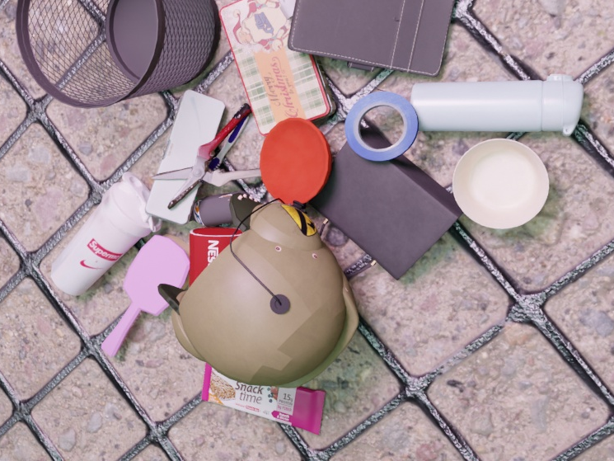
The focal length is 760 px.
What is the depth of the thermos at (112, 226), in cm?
121.4
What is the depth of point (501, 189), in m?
0.95
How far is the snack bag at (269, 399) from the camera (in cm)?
116.8
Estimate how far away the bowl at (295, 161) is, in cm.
105.6
